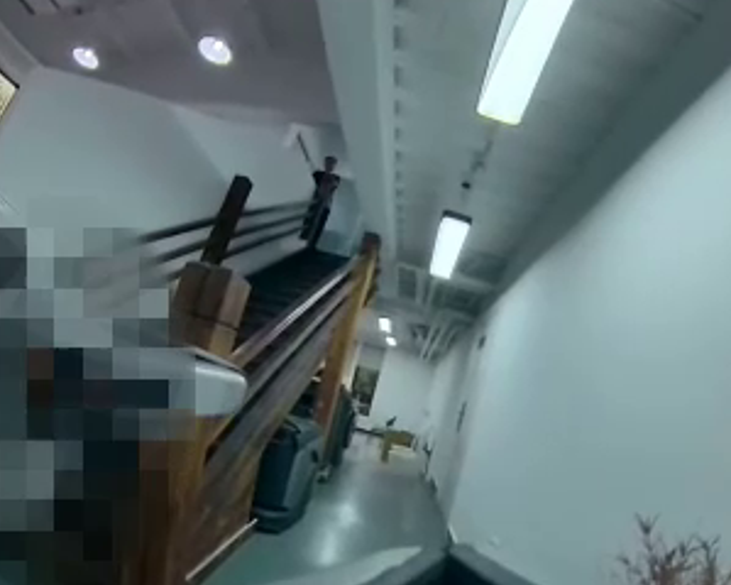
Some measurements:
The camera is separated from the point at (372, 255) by 132 inches.
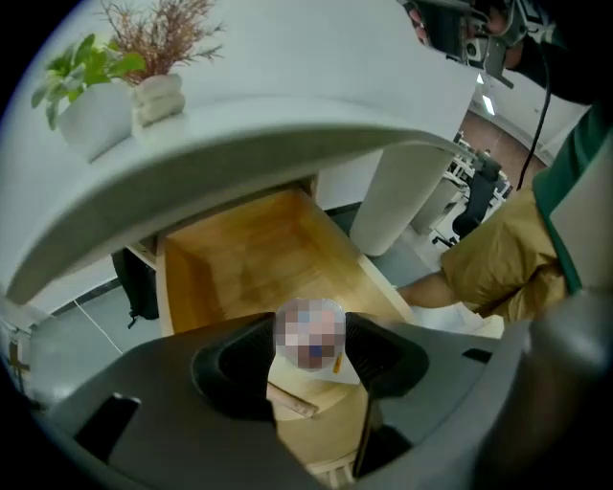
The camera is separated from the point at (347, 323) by 4 inches.
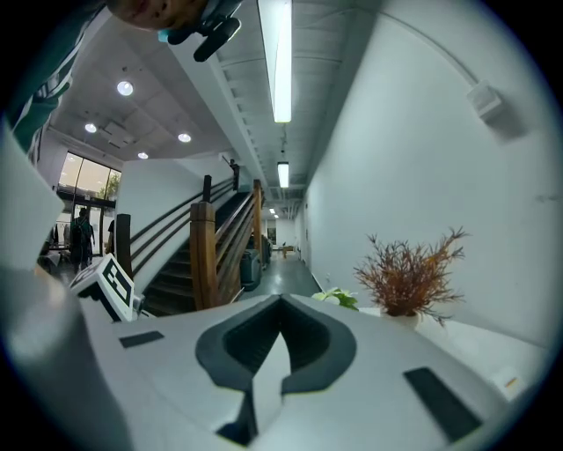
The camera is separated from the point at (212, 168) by 141 inches.
